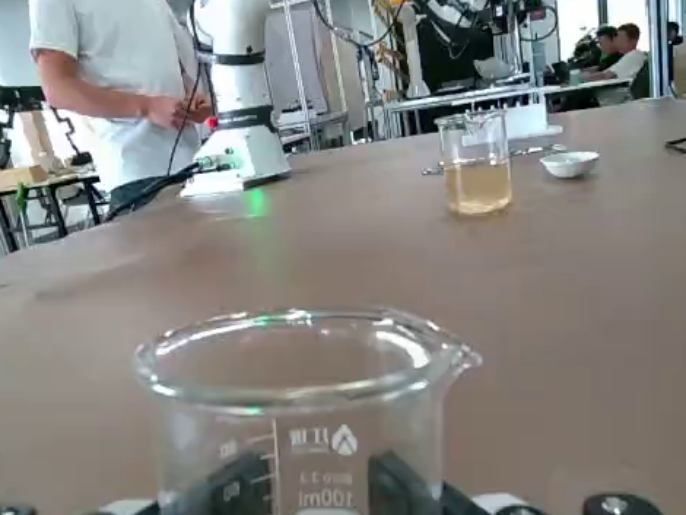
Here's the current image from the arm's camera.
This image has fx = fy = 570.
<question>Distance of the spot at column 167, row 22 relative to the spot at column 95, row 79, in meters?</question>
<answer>Close to 0.33 m.</answer>
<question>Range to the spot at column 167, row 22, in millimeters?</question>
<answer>Depth: 1762 mm.</answer>
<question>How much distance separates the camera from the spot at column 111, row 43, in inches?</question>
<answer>Its depth is about 63 in.</answer>
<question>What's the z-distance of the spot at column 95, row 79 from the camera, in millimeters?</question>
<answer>The camera is 1586 mm from the spot at column 95, row 79.</answer>
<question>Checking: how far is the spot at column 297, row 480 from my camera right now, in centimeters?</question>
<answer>The depth is 10 cm.</answer>
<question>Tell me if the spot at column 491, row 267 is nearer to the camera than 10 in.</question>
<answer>no</answer>
